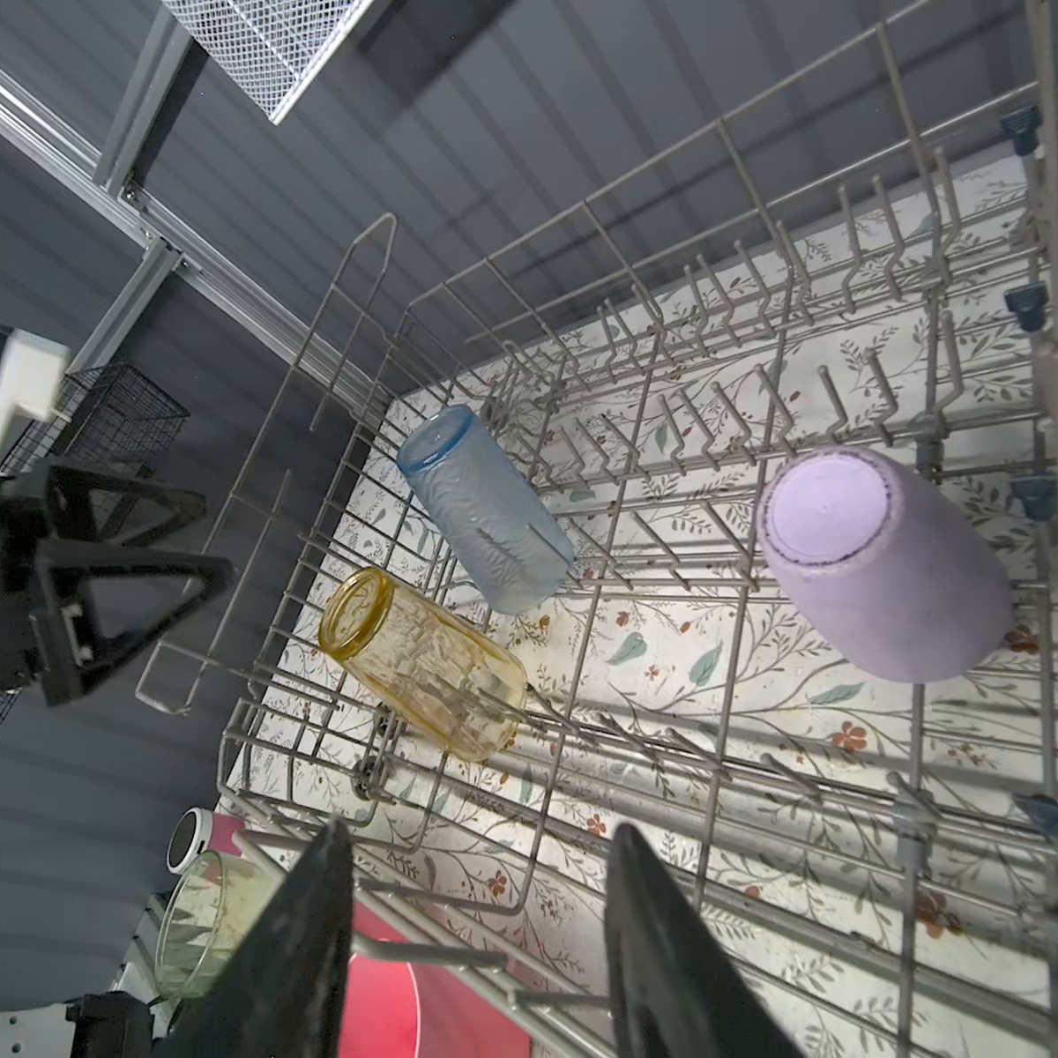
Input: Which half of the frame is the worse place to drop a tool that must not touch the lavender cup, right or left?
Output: Right.
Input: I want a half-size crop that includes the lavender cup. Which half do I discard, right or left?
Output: Left.
